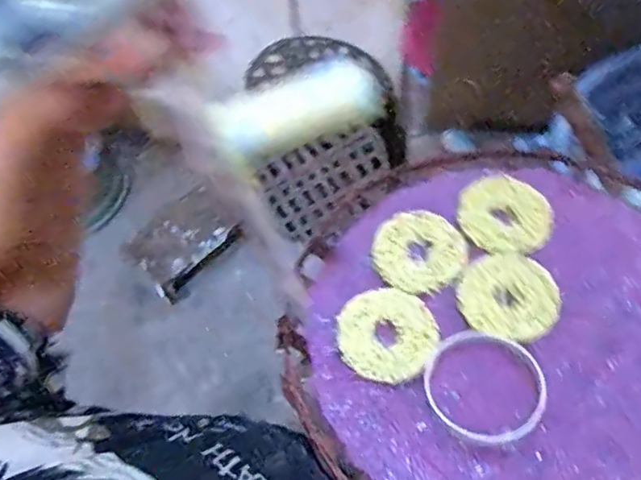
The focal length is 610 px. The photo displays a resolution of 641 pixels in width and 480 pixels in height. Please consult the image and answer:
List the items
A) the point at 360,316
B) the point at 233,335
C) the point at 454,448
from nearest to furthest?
the point at 454,448 < the point at 360,316 < the point at 233,335

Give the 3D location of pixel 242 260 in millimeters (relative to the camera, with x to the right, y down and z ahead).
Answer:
(-210, 55, 1639)

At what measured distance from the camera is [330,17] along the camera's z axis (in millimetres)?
1565

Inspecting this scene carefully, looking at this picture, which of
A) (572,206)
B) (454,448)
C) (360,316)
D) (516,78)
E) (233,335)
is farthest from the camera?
(233,335)

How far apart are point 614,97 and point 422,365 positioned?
19.65 inches

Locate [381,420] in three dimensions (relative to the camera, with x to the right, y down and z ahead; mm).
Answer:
(46, 135, 456)

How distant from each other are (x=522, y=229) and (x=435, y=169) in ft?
0.344

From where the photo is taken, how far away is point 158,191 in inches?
68.69

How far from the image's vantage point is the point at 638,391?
45.5cm

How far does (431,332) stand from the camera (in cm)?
49.1

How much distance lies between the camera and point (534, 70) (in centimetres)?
77.3

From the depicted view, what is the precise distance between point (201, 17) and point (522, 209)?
124.5 centimetres

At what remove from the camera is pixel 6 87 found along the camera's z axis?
254 millimetres

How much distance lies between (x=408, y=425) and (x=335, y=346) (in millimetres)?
83

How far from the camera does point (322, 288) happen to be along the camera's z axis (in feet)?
1.706

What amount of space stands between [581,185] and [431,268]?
0.177 metres

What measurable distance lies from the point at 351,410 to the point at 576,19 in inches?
21.55

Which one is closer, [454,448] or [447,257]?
[454,448]

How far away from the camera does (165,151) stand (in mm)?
1724

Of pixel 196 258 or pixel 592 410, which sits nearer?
pixel 592 410

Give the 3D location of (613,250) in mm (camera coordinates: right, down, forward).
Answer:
(256, 10, 528)

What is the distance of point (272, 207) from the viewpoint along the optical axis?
1.762 m
